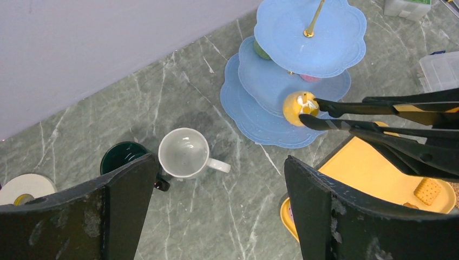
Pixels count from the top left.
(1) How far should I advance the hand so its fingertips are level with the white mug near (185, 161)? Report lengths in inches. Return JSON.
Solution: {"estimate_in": 6.7}
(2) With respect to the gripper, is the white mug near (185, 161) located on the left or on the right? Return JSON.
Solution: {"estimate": "left"}
